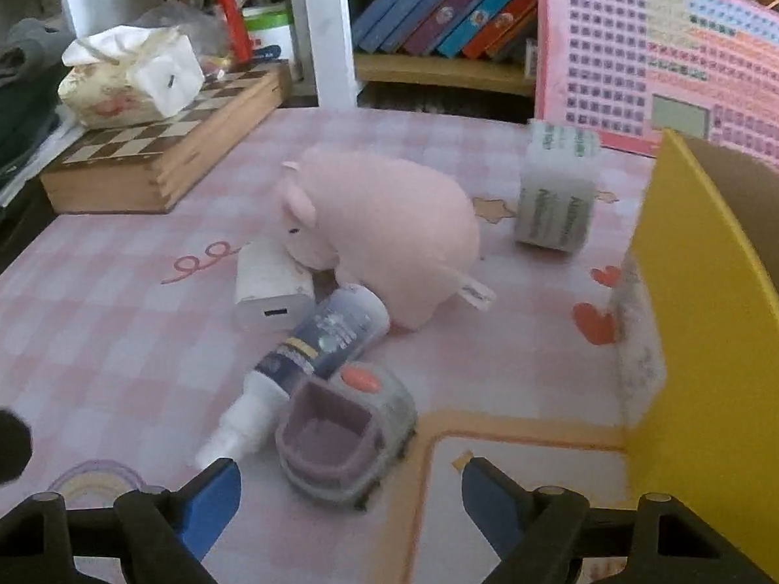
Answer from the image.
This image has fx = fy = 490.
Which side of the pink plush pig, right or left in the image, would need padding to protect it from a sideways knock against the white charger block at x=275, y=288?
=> Left.
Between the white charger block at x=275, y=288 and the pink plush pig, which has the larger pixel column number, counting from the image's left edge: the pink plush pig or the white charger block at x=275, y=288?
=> The pink plush pig.
